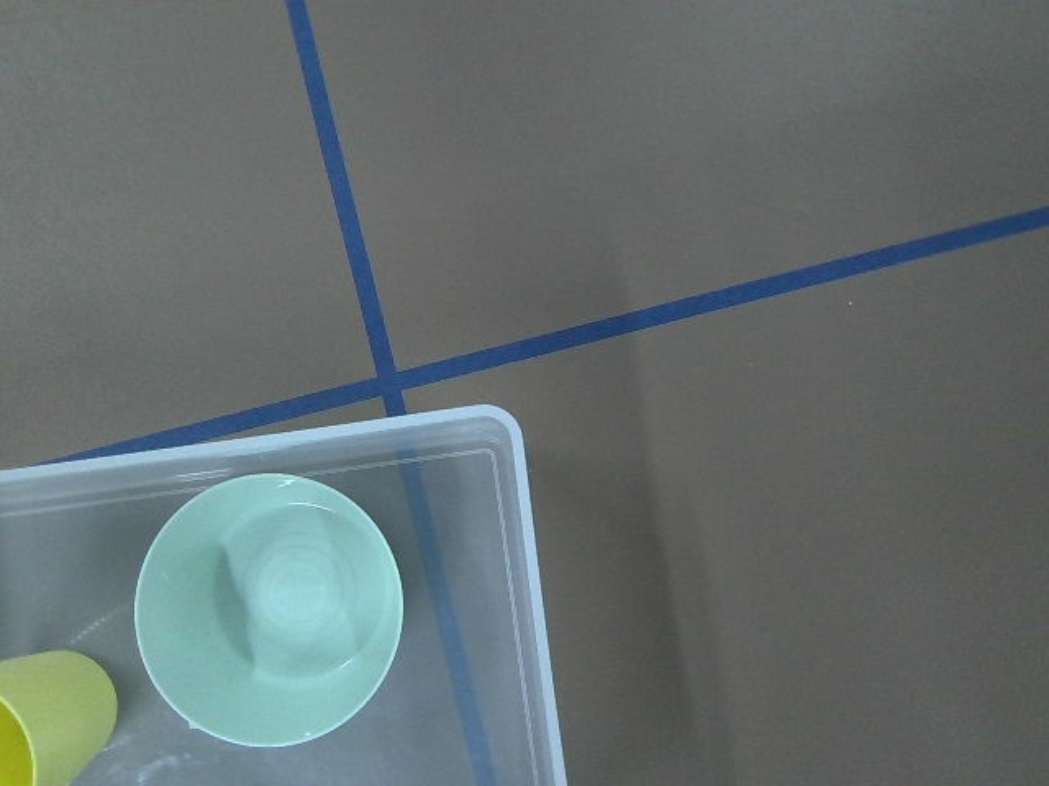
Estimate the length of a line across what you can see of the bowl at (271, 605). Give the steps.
Real size ≈ 12.1 cm
Opposite edges: (269, 474), (269, 745)
Size in pixels = 745 - 474 = 271 px
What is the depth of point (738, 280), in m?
0.391
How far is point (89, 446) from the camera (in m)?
0.389
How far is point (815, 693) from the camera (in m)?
0.376
